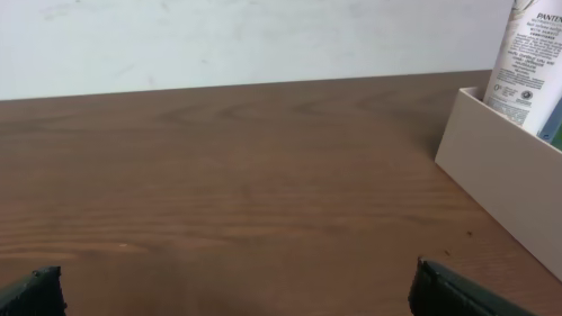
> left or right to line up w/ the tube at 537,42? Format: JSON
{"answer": "right"}
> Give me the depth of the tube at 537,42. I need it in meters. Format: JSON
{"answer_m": 0.296}
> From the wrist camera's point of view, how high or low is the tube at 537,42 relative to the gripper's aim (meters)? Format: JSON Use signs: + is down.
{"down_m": -0.024}
